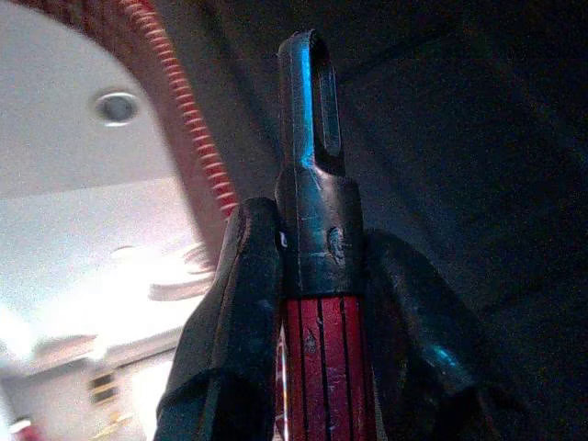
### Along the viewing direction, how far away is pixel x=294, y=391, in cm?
8.1 centimeters.

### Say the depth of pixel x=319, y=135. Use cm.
9.7 centimeters.

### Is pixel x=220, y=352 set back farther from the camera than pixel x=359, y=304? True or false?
False.

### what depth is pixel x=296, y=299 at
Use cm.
8.2 centimeters.

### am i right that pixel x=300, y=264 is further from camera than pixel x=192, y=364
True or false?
True.

